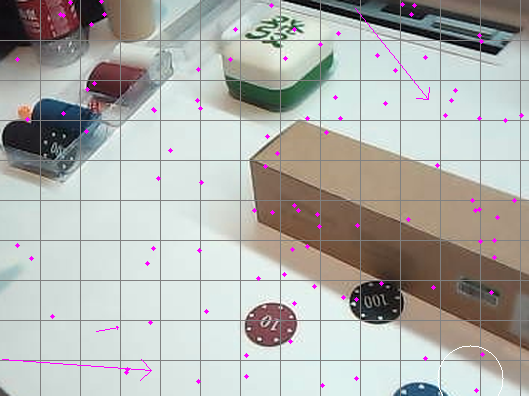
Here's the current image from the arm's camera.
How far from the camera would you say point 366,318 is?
Looks like 49.3 cm.
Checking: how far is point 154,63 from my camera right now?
Roughly 73.6 cm from the viewpoint.
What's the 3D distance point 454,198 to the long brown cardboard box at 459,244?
Approximately 4.5 cm.
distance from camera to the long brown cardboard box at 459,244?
It's roughly 45.0 cm from the lens.
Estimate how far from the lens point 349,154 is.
Looks like 53.0 cm.
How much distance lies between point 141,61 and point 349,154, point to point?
Close to 30.3 cm.
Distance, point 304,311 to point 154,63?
I'd say 35.9 cm.
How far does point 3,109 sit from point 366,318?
I'd say 49.1 cm.
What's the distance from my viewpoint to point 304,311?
Estimated at 50.5 cm.
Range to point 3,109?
Around 75.7 cm.
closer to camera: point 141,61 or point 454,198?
Looks like point 454,198.
